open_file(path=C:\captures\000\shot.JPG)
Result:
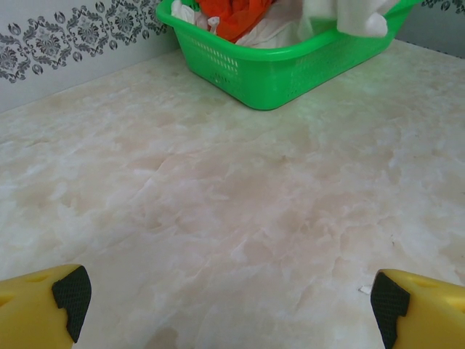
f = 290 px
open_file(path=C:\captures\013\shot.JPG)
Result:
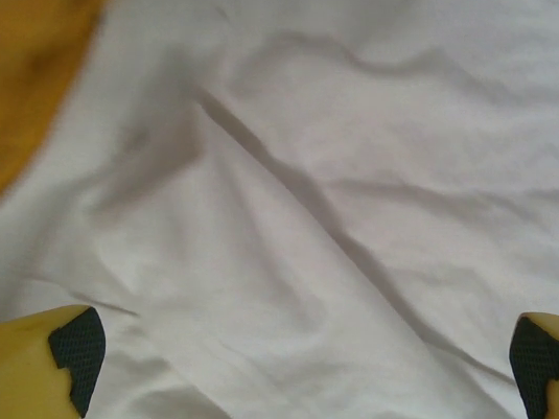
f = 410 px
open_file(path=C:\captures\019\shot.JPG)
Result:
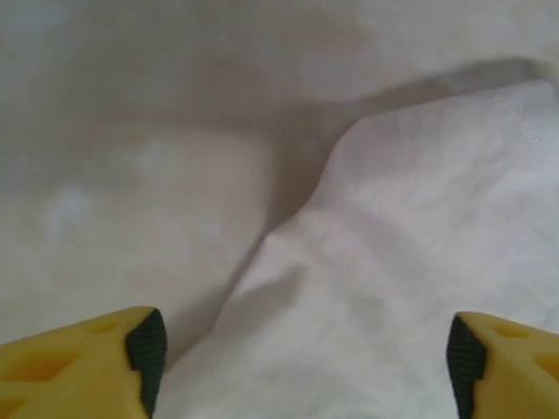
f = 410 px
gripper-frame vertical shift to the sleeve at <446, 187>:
0.4 cm up
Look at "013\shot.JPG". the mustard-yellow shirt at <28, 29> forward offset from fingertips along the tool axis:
7.5 cm
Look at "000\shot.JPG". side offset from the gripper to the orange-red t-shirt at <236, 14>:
0.8 cm to the right
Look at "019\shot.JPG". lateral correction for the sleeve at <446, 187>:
5.1 cm to the right
